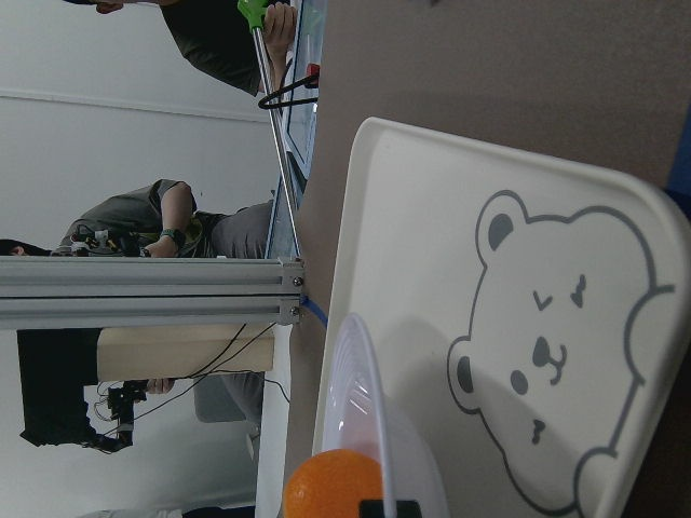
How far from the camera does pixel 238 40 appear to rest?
1.328 m

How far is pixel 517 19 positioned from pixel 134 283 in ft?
1.267

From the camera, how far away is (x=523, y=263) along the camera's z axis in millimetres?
198

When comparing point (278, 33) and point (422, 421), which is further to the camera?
point (278, 33)

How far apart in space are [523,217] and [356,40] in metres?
0.257

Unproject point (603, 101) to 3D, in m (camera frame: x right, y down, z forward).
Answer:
(0.086, -0.052, 0.166)

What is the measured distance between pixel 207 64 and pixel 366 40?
43.89 inches

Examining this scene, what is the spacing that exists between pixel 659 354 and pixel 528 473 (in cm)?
8.5

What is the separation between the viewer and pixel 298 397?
1.788 feet

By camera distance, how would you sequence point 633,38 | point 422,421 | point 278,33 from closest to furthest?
point 633,38
point 422,421
point 278,33

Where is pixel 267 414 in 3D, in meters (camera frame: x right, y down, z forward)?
(-0.206, 0.414, 1.306)

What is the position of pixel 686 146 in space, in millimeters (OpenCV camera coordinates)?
(95, -31, 139)

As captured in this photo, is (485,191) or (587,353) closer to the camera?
(587,353)

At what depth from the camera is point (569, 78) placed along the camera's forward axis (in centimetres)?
18.1

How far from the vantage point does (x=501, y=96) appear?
0.219 metres

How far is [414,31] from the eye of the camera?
29.9 centimetres

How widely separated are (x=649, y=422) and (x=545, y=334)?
54 millimetres

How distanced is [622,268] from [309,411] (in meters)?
0.399

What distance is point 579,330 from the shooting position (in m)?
0.170

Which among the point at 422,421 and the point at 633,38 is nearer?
the point at 633,38

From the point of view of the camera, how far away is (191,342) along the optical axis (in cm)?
116.6

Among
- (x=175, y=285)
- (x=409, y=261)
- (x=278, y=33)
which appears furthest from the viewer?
(x=278, y=33)

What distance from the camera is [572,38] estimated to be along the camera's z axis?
0.180 m
